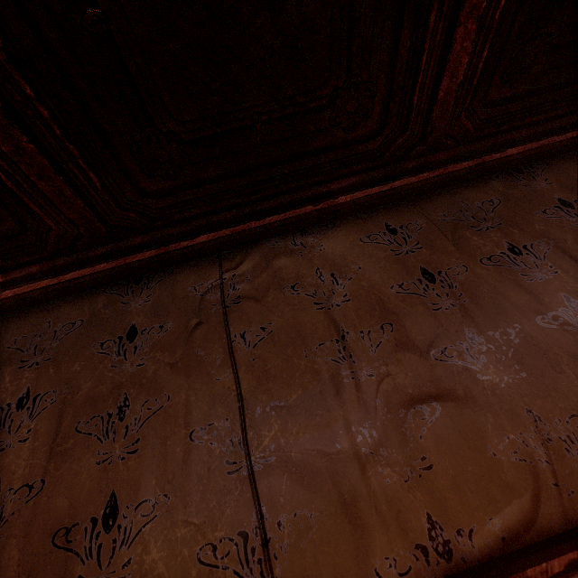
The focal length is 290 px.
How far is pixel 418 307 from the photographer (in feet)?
4.08

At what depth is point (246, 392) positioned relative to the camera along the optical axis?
44.2 inches

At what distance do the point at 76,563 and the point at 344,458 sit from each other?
2.90 ft

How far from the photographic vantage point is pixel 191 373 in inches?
46.9

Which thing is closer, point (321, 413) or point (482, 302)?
point (321, 413)

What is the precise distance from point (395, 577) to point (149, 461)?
836 mm

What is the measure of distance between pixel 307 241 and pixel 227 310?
0.56m

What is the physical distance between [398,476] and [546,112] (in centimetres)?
214

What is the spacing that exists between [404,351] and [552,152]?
158 cm

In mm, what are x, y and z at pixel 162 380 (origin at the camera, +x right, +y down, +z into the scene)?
(-522, 377, 1189)

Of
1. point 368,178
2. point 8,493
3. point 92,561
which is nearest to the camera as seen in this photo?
point 92,561

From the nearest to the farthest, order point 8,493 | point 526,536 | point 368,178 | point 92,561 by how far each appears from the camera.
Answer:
point 526,536 → point 92,561 → point 8,493 → point 368,178

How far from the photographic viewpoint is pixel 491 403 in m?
1.00

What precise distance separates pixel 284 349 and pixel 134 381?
638 millimetres

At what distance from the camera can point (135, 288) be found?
1.50 m

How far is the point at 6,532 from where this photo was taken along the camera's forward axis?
951mm

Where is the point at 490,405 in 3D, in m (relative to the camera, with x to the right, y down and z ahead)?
(0.70, 0.40, 1.00)

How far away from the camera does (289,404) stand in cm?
108

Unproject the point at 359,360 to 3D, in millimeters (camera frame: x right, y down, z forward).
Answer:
(280, 283, 1141)

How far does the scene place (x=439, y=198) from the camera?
5.30ft

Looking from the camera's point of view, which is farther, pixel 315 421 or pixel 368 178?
pixel 368 178

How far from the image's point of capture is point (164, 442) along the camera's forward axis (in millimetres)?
1051

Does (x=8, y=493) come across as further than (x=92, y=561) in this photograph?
Yes
